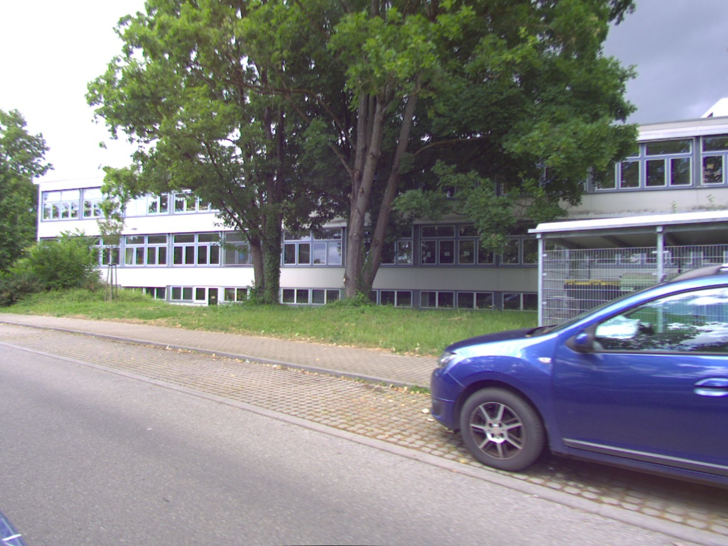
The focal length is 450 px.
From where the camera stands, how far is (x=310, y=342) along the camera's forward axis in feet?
32.8

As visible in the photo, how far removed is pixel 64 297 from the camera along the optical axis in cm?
2236

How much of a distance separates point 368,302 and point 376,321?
331 cm

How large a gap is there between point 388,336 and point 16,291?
2128cm

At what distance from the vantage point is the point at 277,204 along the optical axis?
1711cm

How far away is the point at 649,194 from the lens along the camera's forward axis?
2415 centimetres

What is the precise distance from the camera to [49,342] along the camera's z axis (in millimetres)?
10428

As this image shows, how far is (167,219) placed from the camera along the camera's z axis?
1313 inches

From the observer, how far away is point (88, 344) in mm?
10137

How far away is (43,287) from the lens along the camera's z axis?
2297 cm

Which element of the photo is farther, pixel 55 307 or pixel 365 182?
pixel 55 307

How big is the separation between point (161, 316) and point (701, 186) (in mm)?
25580

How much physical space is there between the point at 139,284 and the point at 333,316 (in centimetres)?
2533

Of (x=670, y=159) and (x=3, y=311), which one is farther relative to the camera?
(x=670, y=159)

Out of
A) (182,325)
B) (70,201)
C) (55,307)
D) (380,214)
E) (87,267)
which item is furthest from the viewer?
(70,201)

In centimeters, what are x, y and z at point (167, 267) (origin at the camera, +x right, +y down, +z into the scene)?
(-1478, -40, 3328)

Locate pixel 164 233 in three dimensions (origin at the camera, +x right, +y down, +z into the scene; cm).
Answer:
(-1497, -286, 3316)

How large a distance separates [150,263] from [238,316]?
87.2 ft

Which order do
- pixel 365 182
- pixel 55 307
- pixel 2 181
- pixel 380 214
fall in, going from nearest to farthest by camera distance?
pixel 365 182 < pixel 380 214 < pixel 55 307 < pixel 2 181

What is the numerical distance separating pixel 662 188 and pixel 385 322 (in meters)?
18.9

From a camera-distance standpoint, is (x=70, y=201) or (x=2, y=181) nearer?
(x=2, y=181)

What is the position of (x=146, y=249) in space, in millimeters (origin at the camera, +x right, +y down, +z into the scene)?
(-16751, -1741, 33901)

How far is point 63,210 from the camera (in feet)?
129
